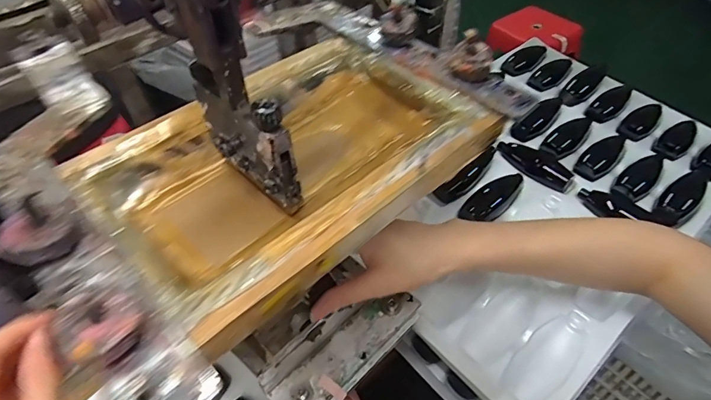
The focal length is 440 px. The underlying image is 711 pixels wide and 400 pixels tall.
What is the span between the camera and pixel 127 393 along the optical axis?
0.588 feet

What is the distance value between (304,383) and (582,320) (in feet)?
0.90

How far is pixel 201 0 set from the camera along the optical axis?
0.19 metres

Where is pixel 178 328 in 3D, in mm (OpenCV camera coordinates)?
(-77, 56, 197)

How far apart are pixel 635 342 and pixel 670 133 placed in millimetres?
467

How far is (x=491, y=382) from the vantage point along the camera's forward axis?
398 millimetres

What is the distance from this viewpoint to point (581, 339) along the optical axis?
1.366 feet

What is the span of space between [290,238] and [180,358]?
0.244 feet

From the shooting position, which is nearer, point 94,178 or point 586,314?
point 94,178

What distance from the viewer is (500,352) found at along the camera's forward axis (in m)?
0.42

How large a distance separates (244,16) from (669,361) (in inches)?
37.83

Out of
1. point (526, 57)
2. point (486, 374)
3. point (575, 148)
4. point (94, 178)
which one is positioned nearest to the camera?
point (94, 178)

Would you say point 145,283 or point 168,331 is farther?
point 145,283

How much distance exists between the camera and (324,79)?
1.152ft

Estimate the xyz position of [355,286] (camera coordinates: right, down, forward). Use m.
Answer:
(0.000, 0.065, 0.336)

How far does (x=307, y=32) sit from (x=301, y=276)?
0.36 meters

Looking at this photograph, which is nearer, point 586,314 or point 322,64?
point 322,64

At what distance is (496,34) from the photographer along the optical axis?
178.1 centimetres

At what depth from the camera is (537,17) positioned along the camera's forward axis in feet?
5.88

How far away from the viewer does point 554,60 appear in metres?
0.71

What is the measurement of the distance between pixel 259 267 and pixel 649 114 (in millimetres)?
654

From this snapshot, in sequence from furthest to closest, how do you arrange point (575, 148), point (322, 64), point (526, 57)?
point (526, 57), point (575, 148), point (322, 64)

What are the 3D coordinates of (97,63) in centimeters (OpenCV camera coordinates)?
(-18.7, -10.0, 32.5)
